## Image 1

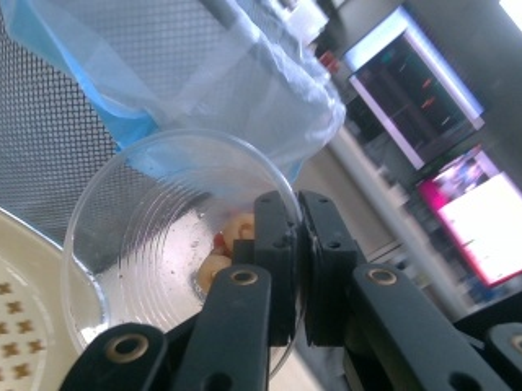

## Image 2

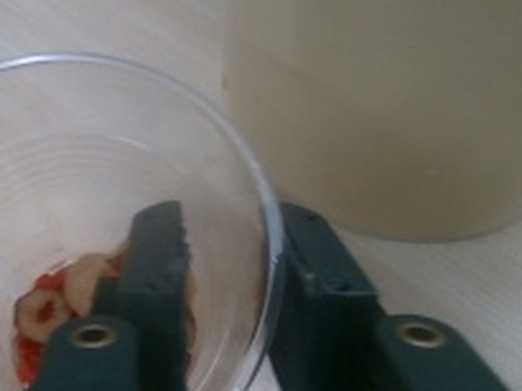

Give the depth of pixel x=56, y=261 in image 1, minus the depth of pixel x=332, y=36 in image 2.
1.7 in
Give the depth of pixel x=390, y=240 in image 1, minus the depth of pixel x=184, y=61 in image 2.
50.4 in
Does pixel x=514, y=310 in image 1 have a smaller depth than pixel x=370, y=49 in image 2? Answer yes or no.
No
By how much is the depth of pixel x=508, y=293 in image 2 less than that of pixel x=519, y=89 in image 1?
90.0 in
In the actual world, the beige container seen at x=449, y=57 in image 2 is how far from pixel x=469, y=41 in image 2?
0.2 in
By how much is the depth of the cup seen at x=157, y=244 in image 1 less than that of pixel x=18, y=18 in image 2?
3.9 in
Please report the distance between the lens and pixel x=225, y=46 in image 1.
6.0 in
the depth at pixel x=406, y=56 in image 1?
67.1 in
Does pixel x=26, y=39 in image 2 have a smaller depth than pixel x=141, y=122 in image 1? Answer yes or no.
No
